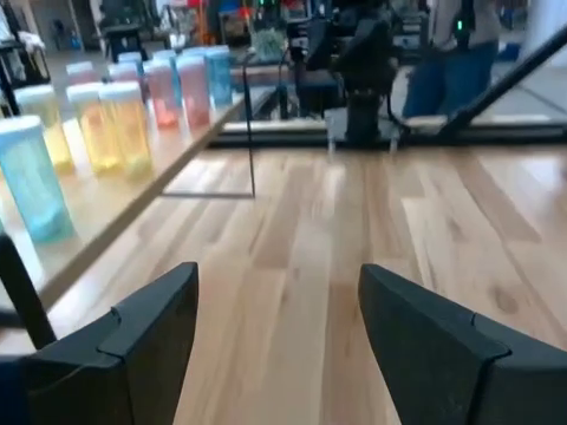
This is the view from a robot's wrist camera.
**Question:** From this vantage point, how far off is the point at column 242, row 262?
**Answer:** 417 mm

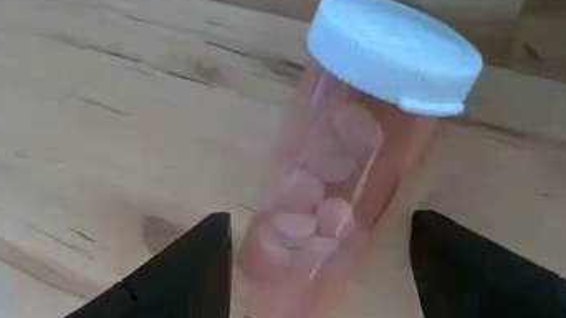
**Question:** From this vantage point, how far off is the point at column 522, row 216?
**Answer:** 98 mm

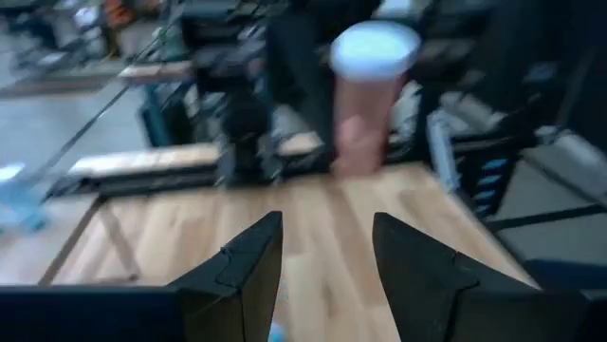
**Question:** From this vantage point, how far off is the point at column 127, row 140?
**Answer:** 2628 mm

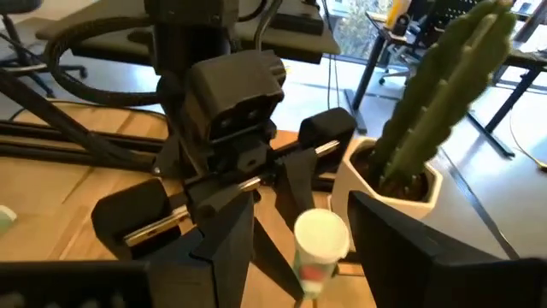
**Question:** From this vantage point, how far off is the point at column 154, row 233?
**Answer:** 162 mm

